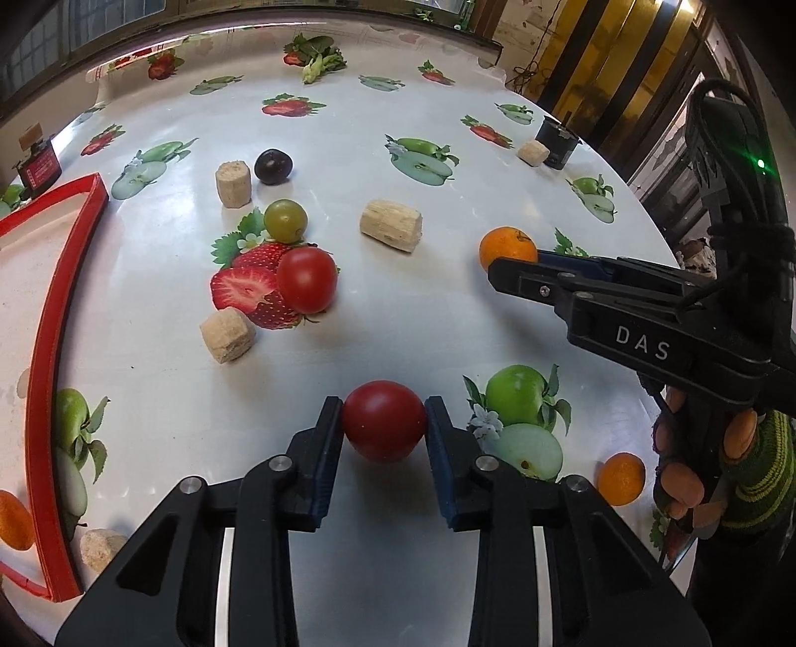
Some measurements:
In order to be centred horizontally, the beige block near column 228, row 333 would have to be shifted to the right.
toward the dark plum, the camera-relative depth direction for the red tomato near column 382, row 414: farther
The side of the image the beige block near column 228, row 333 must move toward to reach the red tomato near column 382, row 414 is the right.
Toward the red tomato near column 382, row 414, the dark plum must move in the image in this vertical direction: down.
